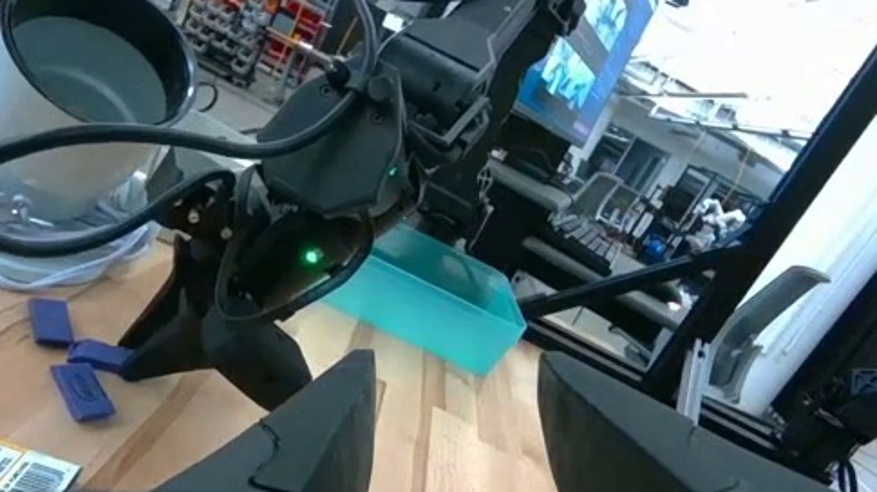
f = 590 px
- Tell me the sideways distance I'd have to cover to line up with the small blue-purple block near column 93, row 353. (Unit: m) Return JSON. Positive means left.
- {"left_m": 0.18}
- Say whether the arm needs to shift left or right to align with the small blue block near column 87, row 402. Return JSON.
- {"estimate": "left"}
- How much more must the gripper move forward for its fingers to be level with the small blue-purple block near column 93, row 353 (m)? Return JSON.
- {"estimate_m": 0.19}
